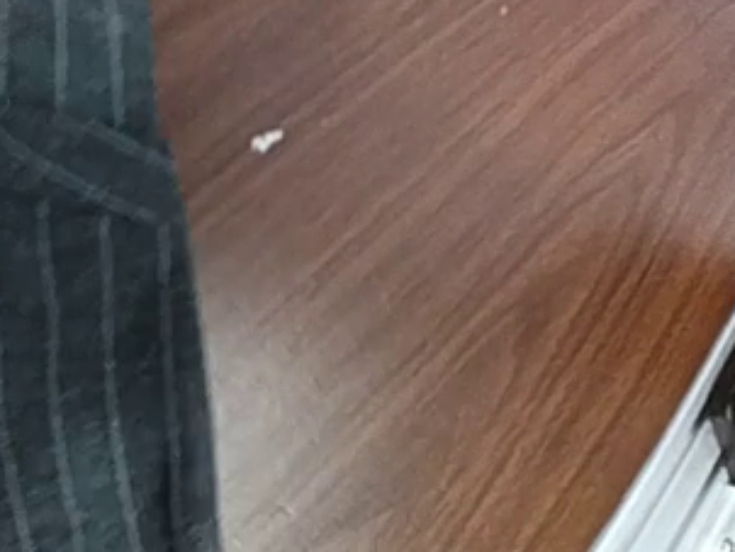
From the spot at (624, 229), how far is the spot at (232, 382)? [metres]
It comes to 0.164 metres.
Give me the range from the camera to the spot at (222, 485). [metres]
Roughly 0.182 metres from the viewpoint.
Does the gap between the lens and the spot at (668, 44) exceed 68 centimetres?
No
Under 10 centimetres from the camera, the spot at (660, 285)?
No
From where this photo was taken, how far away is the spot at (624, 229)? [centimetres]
That's 28.5 centimetres.
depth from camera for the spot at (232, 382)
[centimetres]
Depth: 18.5 centimetres.
